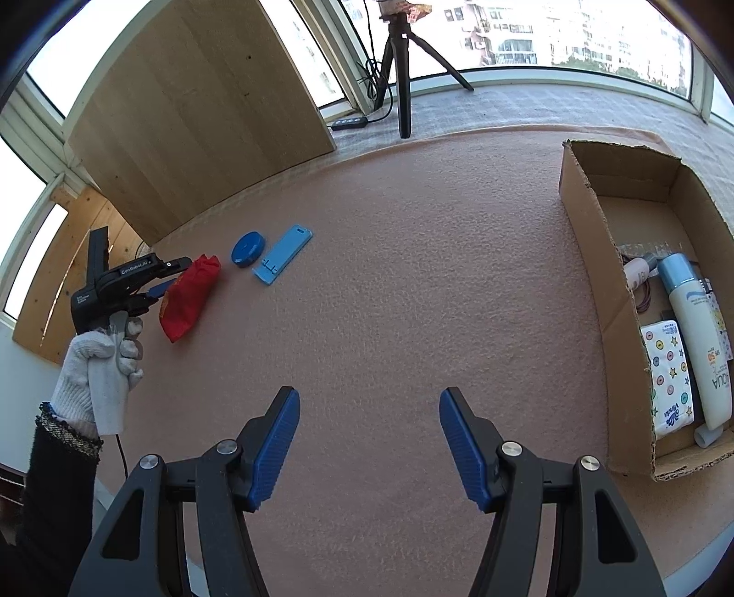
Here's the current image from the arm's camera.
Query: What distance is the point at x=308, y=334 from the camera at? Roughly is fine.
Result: 25 centimetres
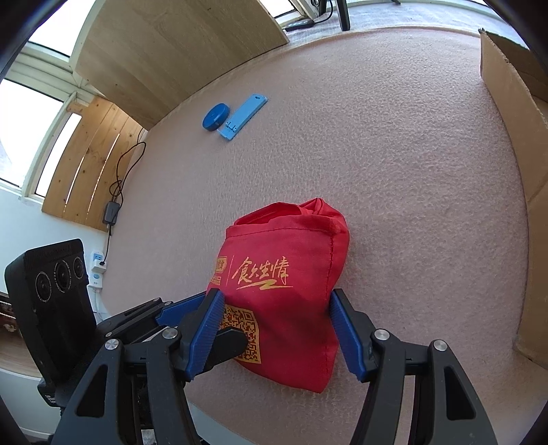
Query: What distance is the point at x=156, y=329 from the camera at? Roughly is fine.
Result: 15 centimetres
